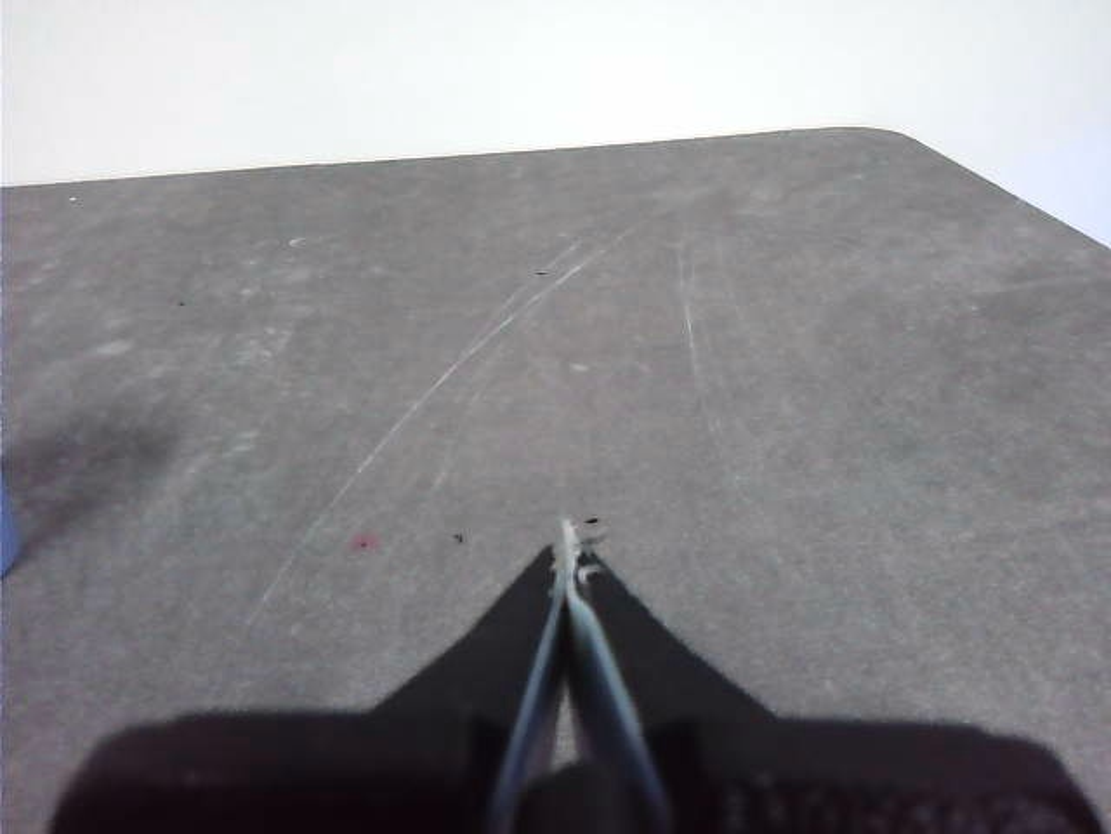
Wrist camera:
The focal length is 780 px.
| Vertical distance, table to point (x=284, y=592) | 0.0cm |
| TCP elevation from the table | 11.0cm |
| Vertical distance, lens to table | 20.7cm |
